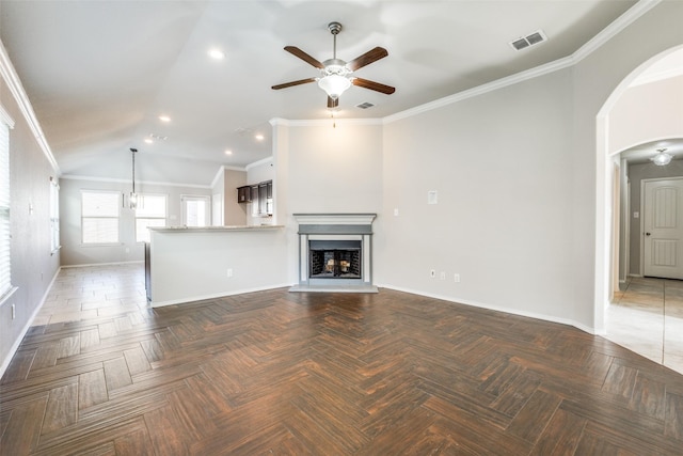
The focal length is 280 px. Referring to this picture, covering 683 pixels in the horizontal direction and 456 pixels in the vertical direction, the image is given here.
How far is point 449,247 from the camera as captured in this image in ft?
13.8

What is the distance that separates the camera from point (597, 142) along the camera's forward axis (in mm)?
2914

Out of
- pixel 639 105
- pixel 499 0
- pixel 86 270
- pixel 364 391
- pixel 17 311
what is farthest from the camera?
pixel 86 270

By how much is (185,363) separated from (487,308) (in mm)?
3571

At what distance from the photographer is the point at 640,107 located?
352 centimetres

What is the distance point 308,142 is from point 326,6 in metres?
2.79

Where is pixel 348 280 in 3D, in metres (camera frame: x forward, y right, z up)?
(5.02, 0.12, -0.93)

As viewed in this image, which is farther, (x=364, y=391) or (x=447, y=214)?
(x=447, y=214)

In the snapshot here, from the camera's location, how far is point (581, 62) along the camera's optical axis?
9.89ft

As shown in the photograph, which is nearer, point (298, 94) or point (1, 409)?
point (1, 409)

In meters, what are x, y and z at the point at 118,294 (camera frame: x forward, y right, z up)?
(4.65, -3.67, -1.09)

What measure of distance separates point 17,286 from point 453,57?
200 inches

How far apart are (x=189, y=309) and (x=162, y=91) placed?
9.63ft

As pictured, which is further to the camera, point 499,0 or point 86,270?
point 86,270

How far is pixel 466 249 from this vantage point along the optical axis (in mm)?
4027

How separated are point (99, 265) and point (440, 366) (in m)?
9.09

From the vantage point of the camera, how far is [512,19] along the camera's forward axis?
8.26ft

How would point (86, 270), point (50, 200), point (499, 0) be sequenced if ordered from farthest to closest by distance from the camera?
point (86, 270) → point (50, 200) → point (499, 0)

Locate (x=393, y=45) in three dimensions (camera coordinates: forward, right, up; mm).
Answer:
(2867, 526, 1854)

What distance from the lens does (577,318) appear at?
314cm

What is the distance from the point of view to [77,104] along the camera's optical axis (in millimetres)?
3324

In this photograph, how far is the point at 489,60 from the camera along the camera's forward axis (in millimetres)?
3174

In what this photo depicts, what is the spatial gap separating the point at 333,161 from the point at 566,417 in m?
4.34
